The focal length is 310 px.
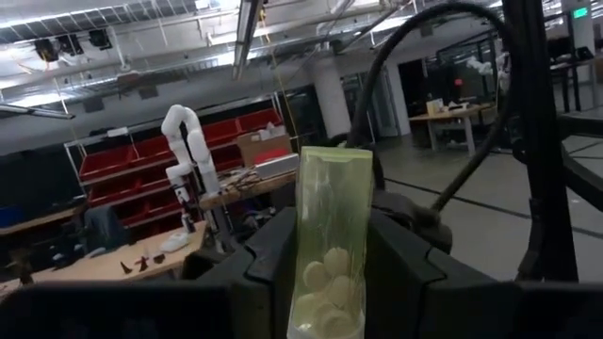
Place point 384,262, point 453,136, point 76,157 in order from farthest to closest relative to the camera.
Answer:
point 453,136
point 76,157
point 384,262

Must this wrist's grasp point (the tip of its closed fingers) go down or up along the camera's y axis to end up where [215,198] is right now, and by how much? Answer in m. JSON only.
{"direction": "down", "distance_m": 0.142}

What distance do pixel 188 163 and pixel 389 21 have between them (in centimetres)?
502.7

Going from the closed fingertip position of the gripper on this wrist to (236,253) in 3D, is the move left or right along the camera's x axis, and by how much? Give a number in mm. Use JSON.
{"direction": "left", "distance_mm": 26}

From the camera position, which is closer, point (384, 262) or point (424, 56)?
point (384, 262)

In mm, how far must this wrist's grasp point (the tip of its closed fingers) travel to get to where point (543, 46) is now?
445

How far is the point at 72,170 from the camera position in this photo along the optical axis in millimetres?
3736

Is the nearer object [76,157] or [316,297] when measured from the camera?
[316,297]

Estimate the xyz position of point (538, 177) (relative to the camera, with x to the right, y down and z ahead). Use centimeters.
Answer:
(32.5, 0.7, 41.8)

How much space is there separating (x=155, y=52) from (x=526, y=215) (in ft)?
14.68

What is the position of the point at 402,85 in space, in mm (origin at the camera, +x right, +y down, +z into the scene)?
(1852, -1628, 5681)

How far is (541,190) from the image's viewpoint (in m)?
0.42

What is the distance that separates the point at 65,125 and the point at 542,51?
525.3 centimetres

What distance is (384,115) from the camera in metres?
5.90

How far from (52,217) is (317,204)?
4140 millimetres

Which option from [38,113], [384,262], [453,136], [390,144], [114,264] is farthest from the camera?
[390,144]

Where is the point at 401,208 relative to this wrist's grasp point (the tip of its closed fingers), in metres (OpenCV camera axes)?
(0.046, 0.002, 0.066)

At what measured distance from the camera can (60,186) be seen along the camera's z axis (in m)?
3.68

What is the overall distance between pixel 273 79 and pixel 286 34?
2.519 feet

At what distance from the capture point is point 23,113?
405.9 cm

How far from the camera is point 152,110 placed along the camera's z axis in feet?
15.02

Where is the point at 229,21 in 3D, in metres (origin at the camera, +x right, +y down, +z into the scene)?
(-0.982, -2.003, 4.017)

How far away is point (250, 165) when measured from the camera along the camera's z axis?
2.59 metres

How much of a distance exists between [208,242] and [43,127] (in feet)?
12.42

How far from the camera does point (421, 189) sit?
12.759 feet

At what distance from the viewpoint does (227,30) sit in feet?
13.24
